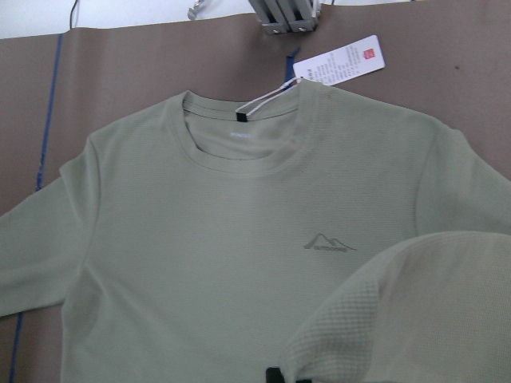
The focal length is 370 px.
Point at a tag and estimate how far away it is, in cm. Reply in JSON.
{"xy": [361, 57], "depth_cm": 42.7}
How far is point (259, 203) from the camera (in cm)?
45.0
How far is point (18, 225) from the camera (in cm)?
58.8
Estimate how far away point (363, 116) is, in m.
0.419
